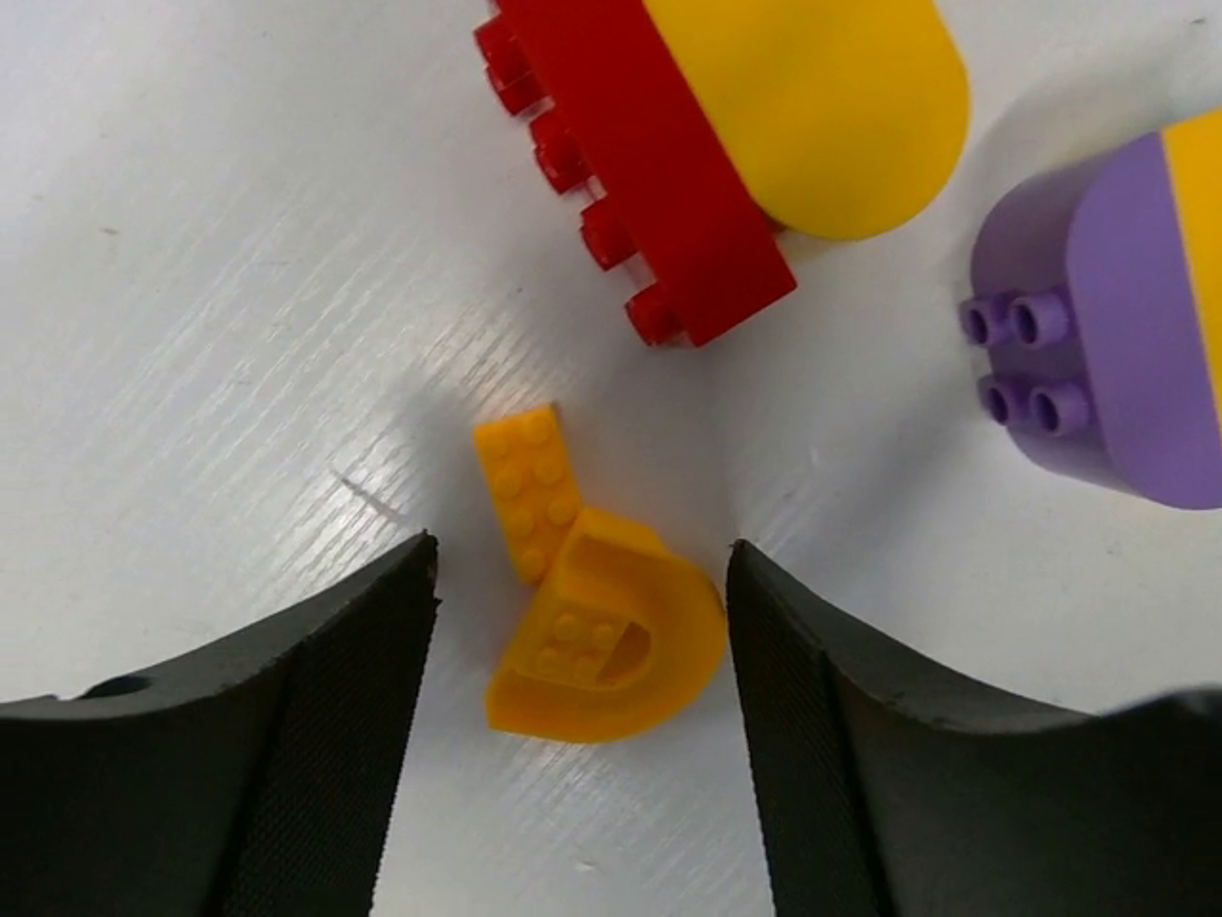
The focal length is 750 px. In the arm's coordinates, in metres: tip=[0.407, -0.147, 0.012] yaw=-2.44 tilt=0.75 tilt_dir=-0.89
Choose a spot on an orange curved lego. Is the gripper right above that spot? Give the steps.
Orange curved lego: at (617, 644)
Where the gripper would land: (578, 552)
Error right in the picture: about 0.008 m
Error up in the picture: about -0.017 m
Picture right, in the arm's axes = (cos(yaw), sin(yaw)) = (cos(-2.44), sin(-2.44)) = (-0.764, -0.645)
Picture up, in the arm's axes = (-sin(yaw), cos(yaw)) = (0.645, -0.764)
Move = error right * picture right + error up * picture up = 0.008 * (-0.764, -0.645) + (-0.017) * (0.645, -0.764) = (-0.017, 0.008) m
Goal = tip + move = (0.407, -0.147) + (-0.017, 0.008) = (0.390, -0.139) m
Length of the move = sqrt((-0.017)^2 + 0.008^2) = 0.019 m
Lined up (within 0.02 m)? 0.019 < 0.02, so yes
